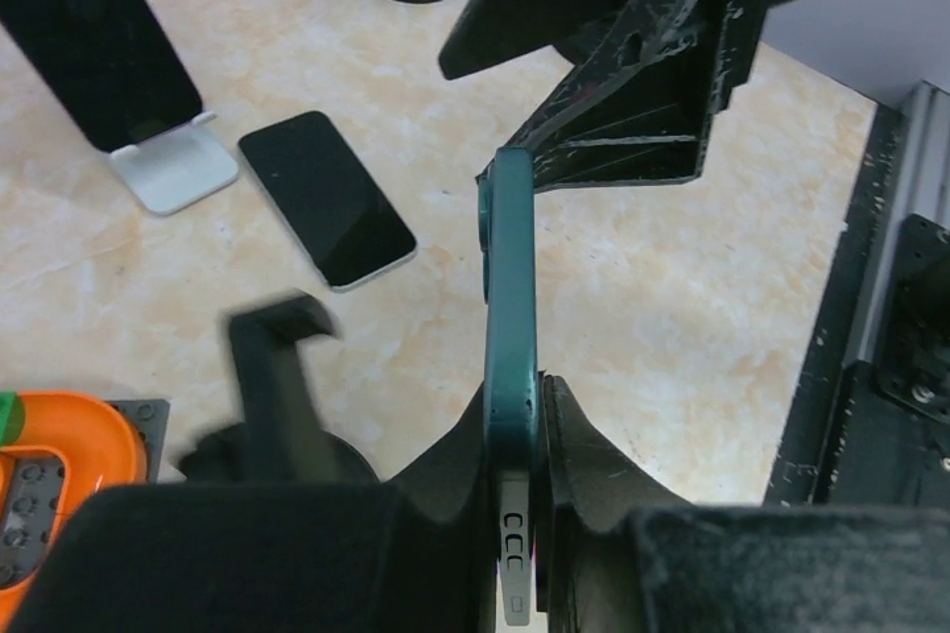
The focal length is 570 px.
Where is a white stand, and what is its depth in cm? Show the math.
Location: (180, 165)
Endpoints: (131, 188), (222, 146)
Apparent span = sqrt((222 - 131)^2 + (188 - 146)^2) = 100 px
True span ≈ 6.6 cm
Depth = focal length * true span / apparent span = 570 * 6.6 / 100 = 37.6 cm
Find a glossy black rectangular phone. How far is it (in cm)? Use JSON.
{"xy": [94, 45], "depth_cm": 32.1}
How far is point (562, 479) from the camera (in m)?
0.084
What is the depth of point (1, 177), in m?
0.375
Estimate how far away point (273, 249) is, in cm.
39.1
